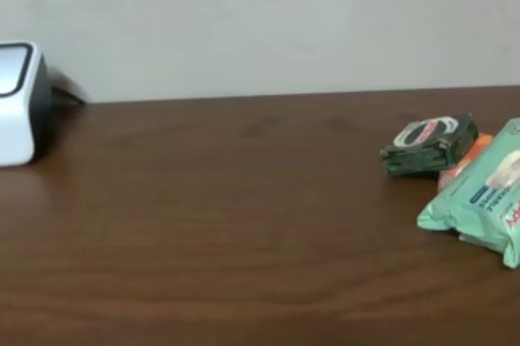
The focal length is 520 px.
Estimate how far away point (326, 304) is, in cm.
33.1
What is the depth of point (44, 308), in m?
0.339
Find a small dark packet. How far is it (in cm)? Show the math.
Pixel: (433, 142)
Edge pixels: (380, 154), (475, 138)
Size in pixels = √((475 - 380)² + (154 - 138)²) = 96 px
Physical size ≈ 7.8 cm
Distance from the camera = focal length × physical size / size in pixels = 520 × 7.8 / 96 = 42.2 cm
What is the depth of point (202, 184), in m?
0.457
